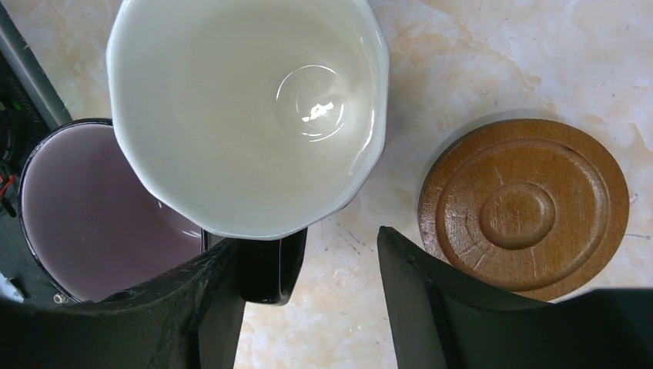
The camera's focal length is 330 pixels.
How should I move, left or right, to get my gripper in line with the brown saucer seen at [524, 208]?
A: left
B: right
B
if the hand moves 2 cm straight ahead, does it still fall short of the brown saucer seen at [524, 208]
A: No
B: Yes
B
